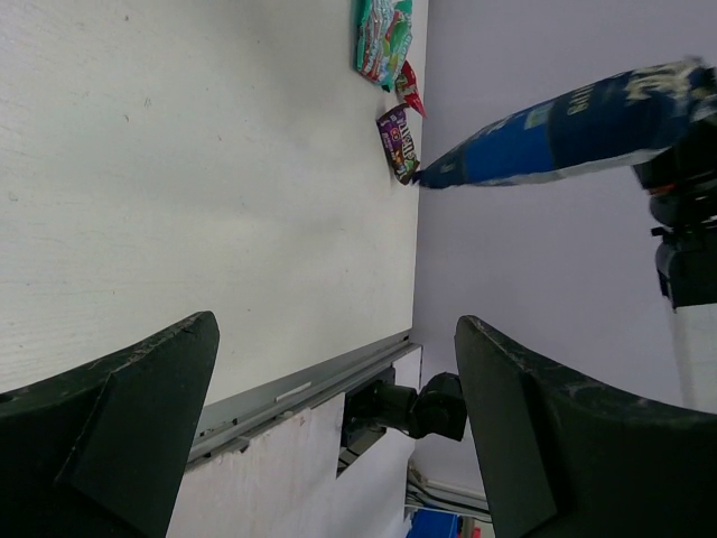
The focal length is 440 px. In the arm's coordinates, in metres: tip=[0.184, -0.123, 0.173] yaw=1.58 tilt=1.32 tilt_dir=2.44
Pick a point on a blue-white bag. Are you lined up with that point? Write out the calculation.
Blue-white bag: at (621, 120)
Going straight down, the gripper lands at: (29, 300)
Gap right in the image ≈ 0.162 m
Gap up in the image ≈ 0.099 m
Image right, in the arm's axes = (cos(yaw), sin(yaw)) = (cos(1.58), sin(1.58)) = (-0.009, 1.000)
Image up, in the arm's axes = (-sin(yaw), cos(yaw)) = (-1.000, -0.009)
Move = gap right × image right + gap up × image up = 0.162 × (-0.009, 1.000) + 0.099 × (-1.000, -0.009) = (-0.100, 0.161) m
New position = tip + move = (0.184, -0.123) + (-0.100, 0.161) = (0.084, 0.038) m
Distance to move = √((-0.100)² + 0.161²) = 0.190 m
Lined up (within 0.02 m)? 0.190 ≥ 0.02, so no
